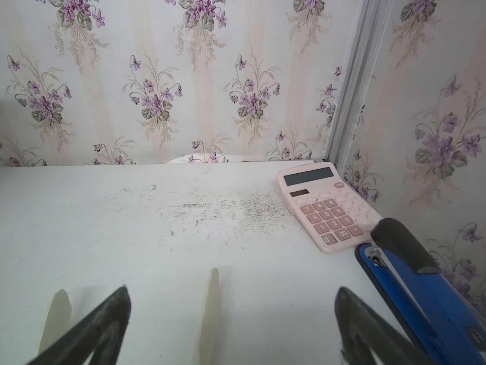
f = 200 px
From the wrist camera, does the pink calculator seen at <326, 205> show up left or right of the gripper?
right

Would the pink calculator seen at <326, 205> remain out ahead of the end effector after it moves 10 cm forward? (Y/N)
Y

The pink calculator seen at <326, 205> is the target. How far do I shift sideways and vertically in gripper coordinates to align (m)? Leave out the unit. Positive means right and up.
[0.153, -0.088]

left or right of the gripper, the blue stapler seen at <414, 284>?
right

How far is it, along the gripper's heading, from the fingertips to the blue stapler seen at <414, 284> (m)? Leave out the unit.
0.072

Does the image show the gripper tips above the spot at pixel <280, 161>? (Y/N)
N

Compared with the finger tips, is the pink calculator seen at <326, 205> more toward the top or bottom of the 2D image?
top

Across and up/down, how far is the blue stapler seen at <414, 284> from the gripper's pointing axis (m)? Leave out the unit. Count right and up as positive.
[0.177, -0.081]

